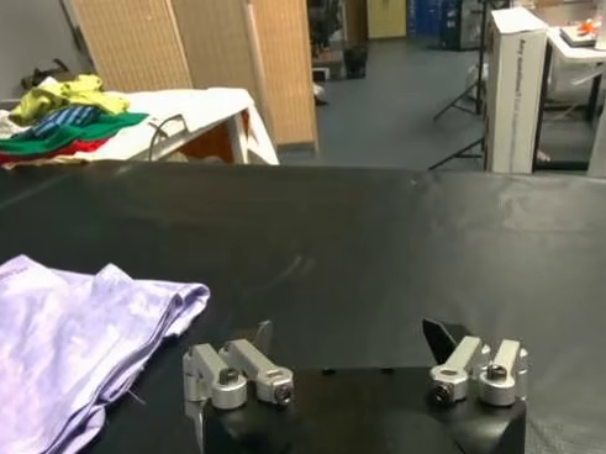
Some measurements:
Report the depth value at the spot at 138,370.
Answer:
Roughly 13.0 inches.
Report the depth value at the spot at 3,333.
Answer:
Roughly 14.5 inches.
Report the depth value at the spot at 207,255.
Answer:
Roughly 19.2 inches.
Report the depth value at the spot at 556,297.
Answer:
Roughly 13.3 inches.
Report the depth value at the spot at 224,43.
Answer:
Roughly 88.6 inches.
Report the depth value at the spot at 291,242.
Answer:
Roughly 19.1 inches.
